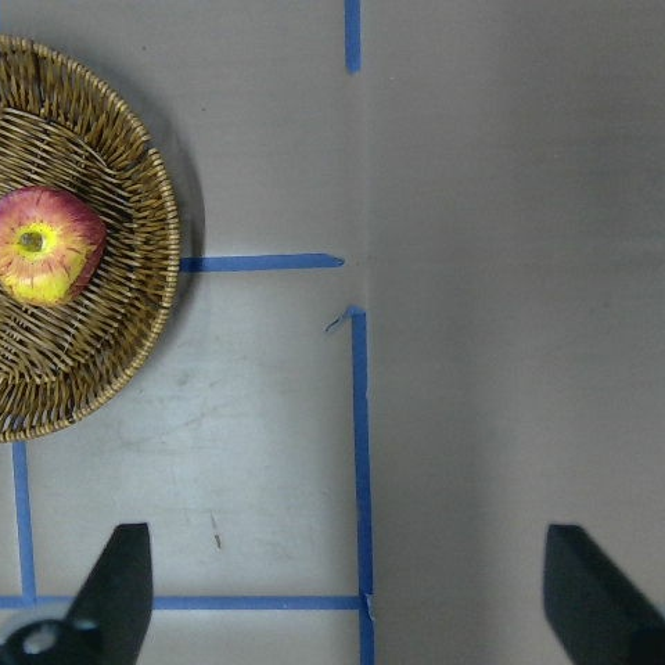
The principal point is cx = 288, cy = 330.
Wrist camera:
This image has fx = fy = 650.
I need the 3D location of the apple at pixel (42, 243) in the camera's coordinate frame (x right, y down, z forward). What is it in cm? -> -14.1, -5.1, 36.9
